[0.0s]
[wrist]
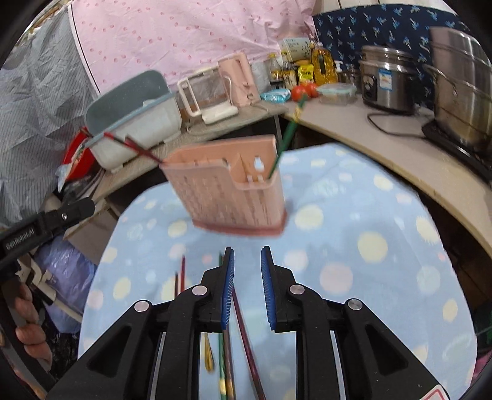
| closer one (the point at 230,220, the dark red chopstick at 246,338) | The dark red chopstick at 246,338 |
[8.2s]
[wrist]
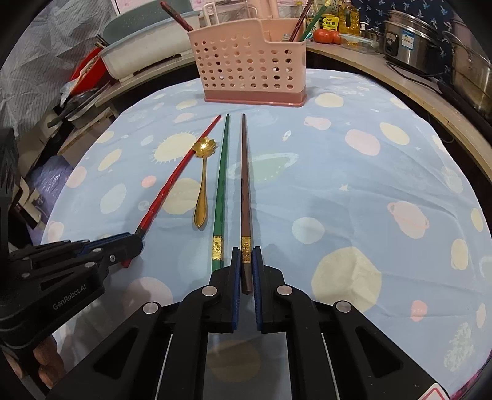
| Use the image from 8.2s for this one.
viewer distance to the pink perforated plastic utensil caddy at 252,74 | 23.8 centimetres |
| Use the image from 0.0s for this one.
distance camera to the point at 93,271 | 73.5 centimetres |
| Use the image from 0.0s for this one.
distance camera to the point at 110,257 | 36.1 centimetres |
